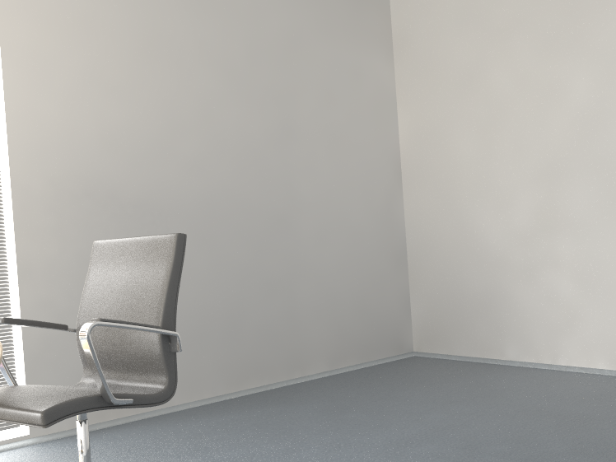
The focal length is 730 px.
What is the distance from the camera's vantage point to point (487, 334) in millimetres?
5348

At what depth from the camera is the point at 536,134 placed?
4.98 meters

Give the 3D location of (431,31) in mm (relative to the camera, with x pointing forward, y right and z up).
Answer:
(5621, 944, 1517)

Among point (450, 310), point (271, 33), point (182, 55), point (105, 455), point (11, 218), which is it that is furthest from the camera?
point (450, 310)

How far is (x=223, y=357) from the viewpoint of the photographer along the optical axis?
15.4ft

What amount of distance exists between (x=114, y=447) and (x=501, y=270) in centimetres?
294

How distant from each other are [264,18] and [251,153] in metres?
0.96

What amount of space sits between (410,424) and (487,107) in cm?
253

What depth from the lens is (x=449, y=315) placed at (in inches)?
221

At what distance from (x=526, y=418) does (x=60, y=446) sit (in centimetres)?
242

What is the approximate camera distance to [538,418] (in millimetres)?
3697

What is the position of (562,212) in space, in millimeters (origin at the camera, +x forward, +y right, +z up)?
(4857, 1682, 125)

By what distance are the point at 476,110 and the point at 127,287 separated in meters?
3.42

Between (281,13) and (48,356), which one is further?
(281,13)

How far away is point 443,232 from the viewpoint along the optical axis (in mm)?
5616

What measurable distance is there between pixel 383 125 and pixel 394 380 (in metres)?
2.05

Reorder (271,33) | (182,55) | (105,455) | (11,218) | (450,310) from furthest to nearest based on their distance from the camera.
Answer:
(450,310) → (271,33) → (182,55) → (11,218) → (105,455)

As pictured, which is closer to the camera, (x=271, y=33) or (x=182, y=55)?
(x=182, y=55)

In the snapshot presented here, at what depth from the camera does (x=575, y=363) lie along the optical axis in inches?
190

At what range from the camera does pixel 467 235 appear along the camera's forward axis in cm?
545

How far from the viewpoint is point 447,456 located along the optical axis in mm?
3173

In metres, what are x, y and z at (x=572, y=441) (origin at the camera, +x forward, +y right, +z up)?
(3.27, 1.19, -0.95)

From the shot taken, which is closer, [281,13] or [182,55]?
[182,55]
